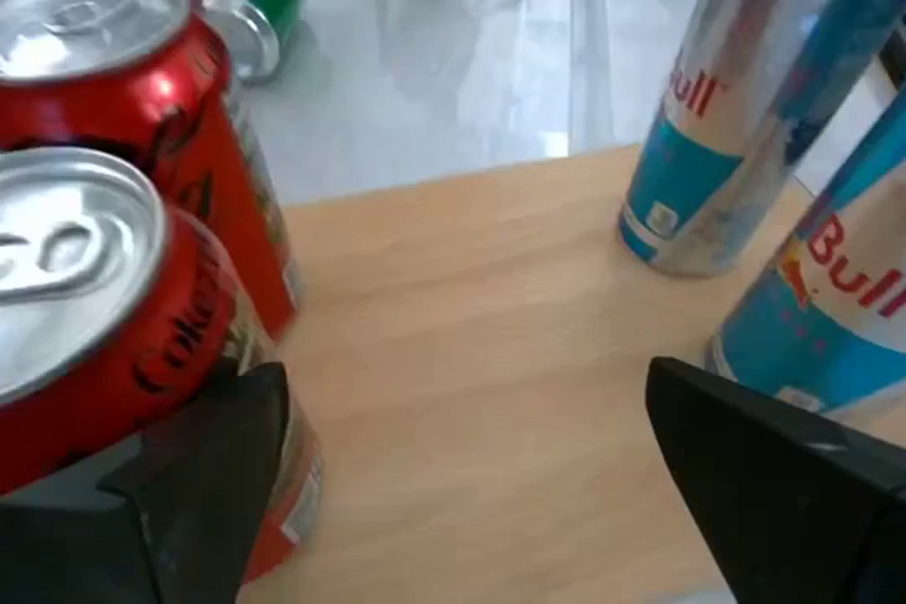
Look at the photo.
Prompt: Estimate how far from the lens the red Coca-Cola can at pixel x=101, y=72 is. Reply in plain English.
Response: I'd estimate 12.3 cm.

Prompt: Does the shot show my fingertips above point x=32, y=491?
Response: Yes.

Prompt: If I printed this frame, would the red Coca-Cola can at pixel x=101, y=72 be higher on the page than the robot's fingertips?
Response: Yes.

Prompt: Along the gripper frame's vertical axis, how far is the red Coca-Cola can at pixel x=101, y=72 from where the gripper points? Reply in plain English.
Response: The up/down move of the end effector in its own frame that lines it up with the red Coca-Cola can at pixel x=101, y=72 is 6.1 cm up.

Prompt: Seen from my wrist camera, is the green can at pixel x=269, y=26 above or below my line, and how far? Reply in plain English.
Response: Nudge it 10.1 cm up.

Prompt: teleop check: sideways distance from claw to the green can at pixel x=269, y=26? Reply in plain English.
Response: That's 11.2 cm left.

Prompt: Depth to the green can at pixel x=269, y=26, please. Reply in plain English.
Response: The camera is 37.2 cm from the green can at pixel x=269, y=26.

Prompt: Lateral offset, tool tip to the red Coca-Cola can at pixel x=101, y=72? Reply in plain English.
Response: From here, 8.2 cm left.

